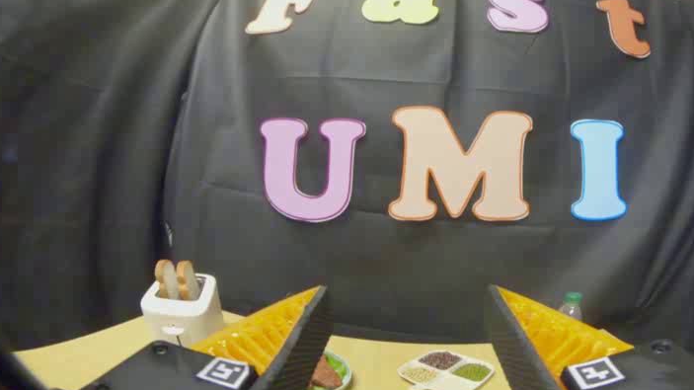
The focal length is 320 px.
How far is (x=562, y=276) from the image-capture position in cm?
68.0

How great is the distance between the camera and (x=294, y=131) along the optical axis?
879 mm

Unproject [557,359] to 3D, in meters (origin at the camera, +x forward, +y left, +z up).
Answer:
(0.071, -0.059, -0.061)

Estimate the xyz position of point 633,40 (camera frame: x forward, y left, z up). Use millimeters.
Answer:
(614, -893, 569)

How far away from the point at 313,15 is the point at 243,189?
660mm

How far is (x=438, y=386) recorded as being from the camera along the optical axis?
478 millimetres

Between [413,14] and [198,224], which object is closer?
[413,14]

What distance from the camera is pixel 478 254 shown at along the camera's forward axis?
74.5 centimetres

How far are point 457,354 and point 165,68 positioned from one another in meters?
1.294

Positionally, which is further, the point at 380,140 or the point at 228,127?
the point at 228,127

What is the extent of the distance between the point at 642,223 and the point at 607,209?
12.6 cm

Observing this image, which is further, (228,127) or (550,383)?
(228,127)

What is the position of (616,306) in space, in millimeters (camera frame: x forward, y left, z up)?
(618, -716, -390)

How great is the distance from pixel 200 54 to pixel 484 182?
106.6 cm

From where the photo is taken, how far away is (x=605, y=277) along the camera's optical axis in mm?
632

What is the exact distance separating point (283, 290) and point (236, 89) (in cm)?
69.8

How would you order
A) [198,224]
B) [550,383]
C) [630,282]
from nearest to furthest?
1. [550,383]
2. [630,282]
3. [198,224]

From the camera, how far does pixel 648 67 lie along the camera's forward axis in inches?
23.49

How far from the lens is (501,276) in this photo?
72.7 cm

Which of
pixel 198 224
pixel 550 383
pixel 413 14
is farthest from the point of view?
pixel 198 224

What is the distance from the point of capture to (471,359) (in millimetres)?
557

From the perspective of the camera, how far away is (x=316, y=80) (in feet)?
2.873

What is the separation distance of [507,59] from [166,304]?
1.027 meters
